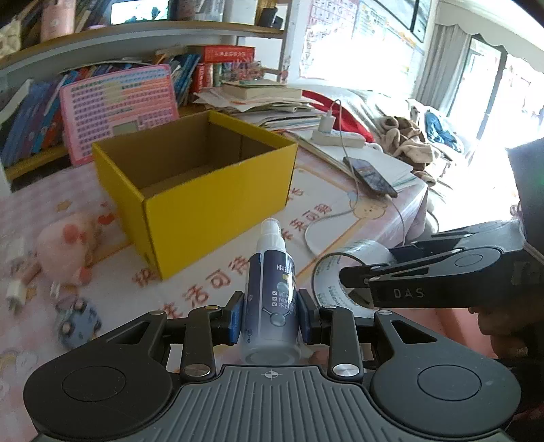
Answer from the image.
Find how much deeper the point at (239, 26) is than the point at (372, 331) in this image. I need it in millimetres. Tell me briefly.
Answer: 488 millimetres farther.
hey which is further back, the point at (350, 188) or the point at (330, 215)
Answer in a sentence.
Answer: My answer is the point at (350, 188).
When you look at this picture and think about how far things are from the camera, which would you say is nearer, the point at (463, 209) or the point at (95, 75)? Answer in a sentence.
Answer: The point at (95, 75) is nearer.
depth from camera for the point at (410, 160)
I need it in millimetres. Answer in a sentence.
Answer: The point at (410, 160) sits about 1544 millimetres away.
